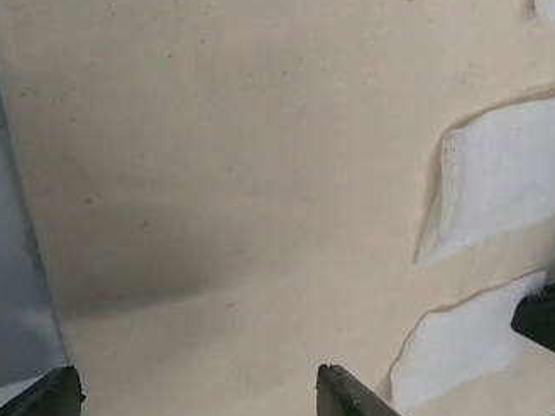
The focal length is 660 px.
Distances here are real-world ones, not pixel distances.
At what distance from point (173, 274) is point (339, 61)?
0.06 meters

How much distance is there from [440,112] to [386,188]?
0.02 m

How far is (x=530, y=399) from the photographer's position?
33.3cm

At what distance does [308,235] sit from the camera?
17.2cm

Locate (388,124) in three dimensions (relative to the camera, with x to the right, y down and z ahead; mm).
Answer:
(27, -20, 166)

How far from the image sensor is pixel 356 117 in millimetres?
159

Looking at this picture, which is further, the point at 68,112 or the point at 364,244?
the point at 364,244

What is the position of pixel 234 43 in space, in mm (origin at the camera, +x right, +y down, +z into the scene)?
(-9, -32, 130)

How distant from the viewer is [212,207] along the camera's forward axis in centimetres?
14.9

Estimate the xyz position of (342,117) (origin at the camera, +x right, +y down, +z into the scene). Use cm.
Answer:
(1.5, -2.1, 15.6)

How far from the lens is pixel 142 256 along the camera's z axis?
14.5cm

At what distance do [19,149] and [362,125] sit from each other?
80mm

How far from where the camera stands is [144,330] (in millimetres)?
158

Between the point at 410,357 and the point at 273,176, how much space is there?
0.371 feet

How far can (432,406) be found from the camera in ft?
0.89

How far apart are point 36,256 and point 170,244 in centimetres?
3.0

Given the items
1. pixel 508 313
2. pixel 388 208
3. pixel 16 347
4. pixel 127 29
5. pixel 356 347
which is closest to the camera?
pixel 127 29

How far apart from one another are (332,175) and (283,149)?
0.062ft

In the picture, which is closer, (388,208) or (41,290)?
(41,290)

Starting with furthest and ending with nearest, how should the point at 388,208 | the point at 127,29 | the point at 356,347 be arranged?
the point at 356,347
the point at 388,208
the point at 127,29

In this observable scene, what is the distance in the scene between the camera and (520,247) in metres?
0.24

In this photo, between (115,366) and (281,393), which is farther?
(281,393)

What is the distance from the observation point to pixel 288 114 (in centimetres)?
14.7
